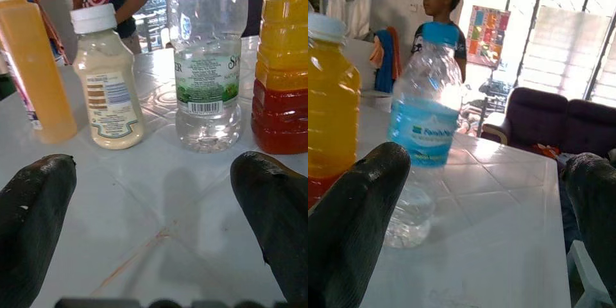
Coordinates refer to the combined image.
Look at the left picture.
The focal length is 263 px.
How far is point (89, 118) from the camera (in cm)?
27.9
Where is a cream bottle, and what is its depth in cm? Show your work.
Location: (106, 82)
Edge pixels: (82, 84), (132, 71)
Apparent span = √((132 − 82)² + (84 − 71)²) = 52 px
Actual span ≈ 5.1 cm
Depth = focal length × actual span ÷ apparent span = 263 × 5.1 ÷ 52 = 25.8 cm
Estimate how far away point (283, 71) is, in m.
0.200
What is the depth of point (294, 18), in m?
0.179
